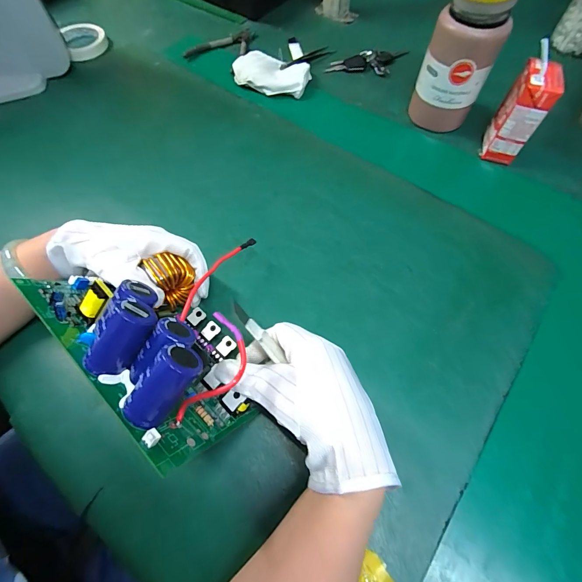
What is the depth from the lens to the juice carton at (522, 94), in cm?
43.3
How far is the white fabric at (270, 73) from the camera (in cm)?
55.6
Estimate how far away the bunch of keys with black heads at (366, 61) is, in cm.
58.4
